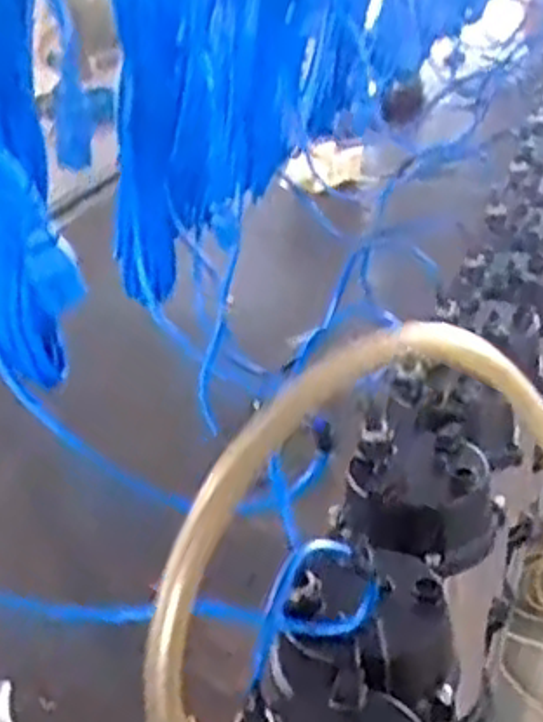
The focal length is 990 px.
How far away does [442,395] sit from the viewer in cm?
86.4

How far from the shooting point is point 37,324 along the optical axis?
0.802 m

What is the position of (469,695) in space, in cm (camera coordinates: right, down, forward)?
(18.2, 30.8, 88.2)

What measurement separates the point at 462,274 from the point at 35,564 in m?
0.591

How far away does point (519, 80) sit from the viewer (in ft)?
5.933

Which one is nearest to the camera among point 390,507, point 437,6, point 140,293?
point 390,507

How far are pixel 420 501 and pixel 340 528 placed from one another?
9.1 centimetres

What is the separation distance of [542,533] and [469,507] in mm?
1503

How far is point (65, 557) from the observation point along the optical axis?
1.147m

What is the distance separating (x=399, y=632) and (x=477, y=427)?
0.296m

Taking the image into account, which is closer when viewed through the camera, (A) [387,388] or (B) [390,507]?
(B) [390,507]

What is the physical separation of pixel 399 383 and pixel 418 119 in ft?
4.367

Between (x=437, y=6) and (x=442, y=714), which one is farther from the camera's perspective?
(x=437, y=6)

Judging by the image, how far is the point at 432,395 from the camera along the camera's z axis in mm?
868

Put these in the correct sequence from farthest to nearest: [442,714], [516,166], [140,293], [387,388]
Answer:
[516,166] > [140,293] > [387,388] > [442,714]

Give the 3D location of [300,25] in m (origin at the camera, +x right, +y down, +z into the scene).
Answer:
(0.038, -0.414, 1.297)

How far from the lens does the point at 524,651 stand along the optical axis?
6.614ft

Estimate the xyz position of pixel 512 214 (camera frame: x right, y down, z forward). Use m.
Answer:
(0.307, -0.184, 1.277)

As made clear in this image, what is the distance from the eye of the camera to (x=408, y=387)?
87.2cm

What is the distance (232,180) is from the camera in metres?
1.257

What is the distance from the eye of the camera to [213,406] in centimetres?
105.0

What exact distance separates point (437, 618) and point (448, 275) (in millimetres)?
565
